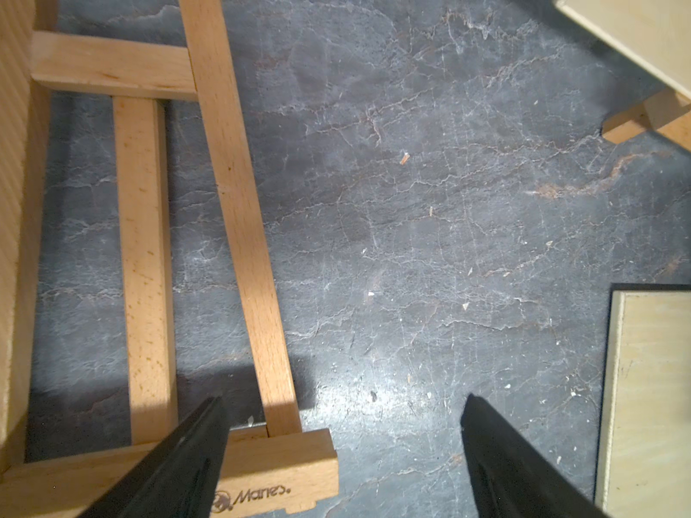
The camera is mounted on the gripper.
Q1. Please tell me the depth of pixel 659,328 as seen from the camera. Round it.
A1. 27 centimeters.

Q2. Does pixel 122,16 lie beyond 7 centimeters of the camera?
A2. Yes.

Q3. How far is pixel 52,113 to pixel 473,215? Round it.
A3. 26 centimeters.

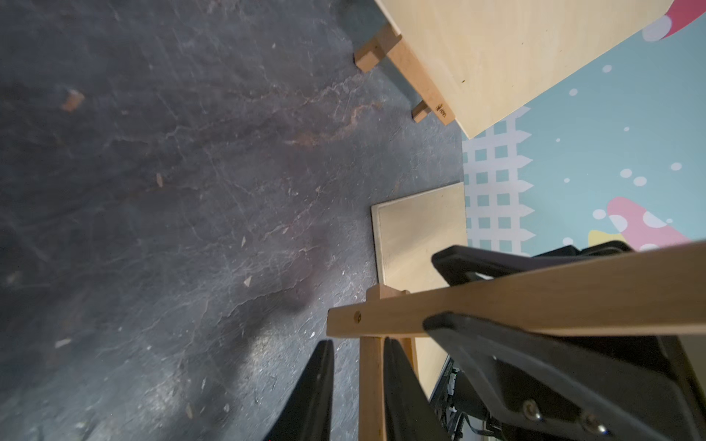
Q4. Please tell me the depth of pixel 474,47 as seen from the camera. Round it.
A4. 28 centimeters.

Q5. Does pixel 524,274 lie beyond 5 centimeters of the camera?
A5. Yes.

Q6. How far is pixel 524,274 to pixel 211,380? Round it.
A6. 16 centimeters.

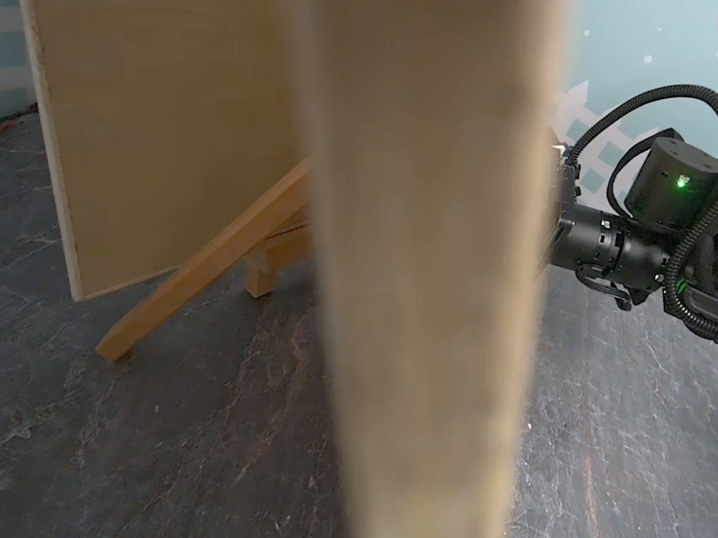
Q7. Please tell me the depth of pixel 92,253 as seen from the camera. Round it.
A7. 28 centimeters.

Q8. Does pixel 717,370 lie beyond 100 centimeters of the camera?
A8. No.

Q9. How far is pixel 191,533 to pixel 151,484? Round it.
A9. 3 centimeters.

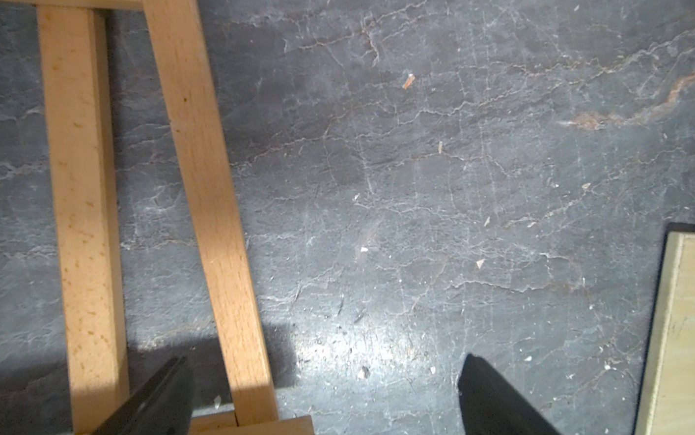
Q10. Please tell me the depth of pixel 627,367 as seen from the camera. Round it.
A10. 26 centimeters.

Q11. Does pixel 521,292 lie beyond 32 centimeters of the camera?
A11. No.

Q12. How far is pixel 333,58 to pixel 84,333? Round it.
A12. 16 centimeters.

